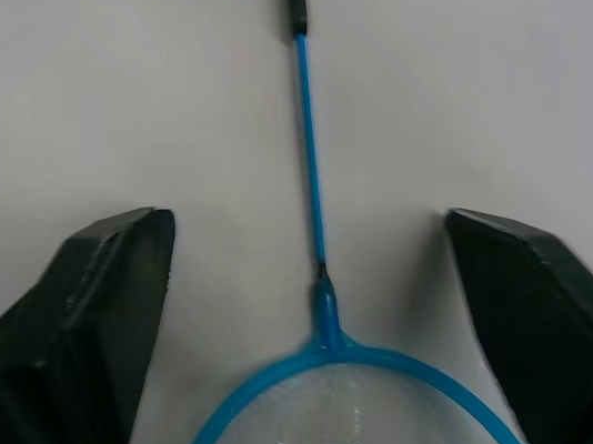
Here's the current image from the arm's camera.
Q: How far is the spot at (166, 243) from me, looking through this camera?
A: 9.0 cm
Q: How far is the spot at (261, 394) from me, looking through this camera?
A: 9.7 cm
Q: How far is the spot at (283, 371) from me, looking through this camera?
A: 9.8 cm
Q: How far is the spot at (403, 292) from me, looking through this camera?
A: 10.2 cm
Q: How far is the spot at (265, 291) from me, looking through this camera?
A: 9.9 cm
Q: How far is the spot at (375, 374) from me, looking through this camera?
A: 10.0 cm
